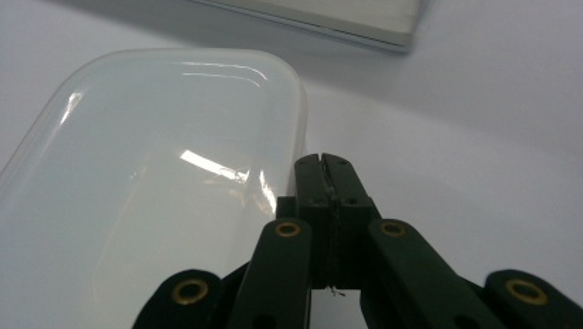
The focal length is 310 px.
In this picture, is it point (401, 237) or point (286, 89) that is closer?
point (401, 237)

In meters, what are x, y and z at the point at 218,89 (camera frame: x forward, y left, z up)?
(0.200, 0.047, 0.049)

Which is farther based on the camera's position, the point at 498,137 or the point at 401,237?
the point at 498,137

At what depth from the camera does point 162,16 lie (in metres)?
0.260

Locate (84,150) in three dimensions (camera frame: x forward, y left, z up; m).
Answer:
(0.199, 0.134, 0.009)

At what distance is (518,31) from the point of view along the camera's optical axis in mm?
198

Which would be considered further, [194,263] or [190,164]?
[190,164]

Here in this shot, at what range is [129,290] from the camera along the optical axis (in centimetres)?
15.5

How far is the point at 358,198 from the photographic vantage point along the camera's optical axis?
3.20 inches

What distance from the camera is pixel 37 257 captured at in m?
0.171

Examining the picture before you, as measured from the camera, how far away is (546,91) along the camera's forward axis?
0.576 ft

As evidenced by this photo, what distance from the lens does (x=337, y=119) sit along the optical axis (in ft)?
0.614

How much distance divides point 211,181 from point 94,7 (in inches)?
8.96

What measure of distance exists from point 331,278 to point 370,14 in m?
0.186

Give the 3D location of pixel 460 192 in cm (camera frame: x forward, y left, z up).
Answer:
(15.6, -8.7, -1.4)

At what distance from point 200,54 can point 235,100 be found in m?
0.041

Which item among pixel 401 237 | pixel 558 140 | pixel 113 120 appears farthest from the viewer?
pixel 113 120

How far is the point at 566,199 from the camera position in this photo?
14.7 cm

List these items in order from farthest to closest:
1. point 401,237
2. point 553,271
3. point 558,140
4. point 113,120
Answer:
point 113,120
point 558,140
point 553,271
point 401,237

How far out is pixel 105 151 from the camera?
0.197m

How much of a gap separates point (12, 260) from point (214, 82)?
152 mm

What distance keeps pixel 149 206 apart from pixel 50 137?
0.092 m
